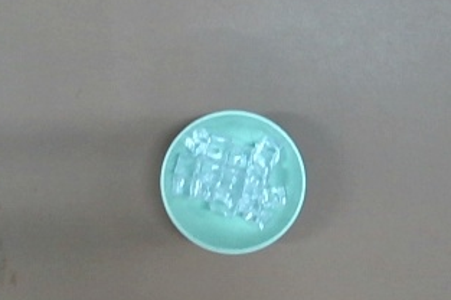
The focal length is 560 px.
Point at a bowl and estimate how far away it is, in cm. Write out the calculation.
Location: (183, 214)
Endpoints: (160, 182), (306, 182)
Span in pixels = 306 - 160 = 146 px
Real span ≈ 13.6 cm
Distance from the camera = focal length * real span / span in pixels = 560 * 13.6 / 146 = 52.2 cm
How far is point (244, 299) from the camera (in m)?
0.595
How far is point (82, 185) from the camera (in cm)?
57.6
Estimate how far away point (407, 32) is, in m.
0.542
